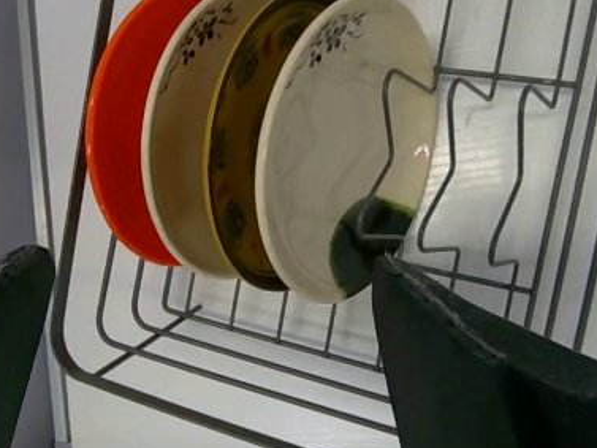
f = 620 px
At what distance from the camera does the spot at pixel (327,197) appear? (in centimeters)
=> 30.6cm
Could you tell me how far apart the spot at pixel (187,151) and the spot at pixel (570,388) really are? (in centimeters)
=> 21.5cm
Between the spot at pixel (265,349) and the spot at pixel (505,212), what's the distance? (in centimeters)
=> 16.6cm
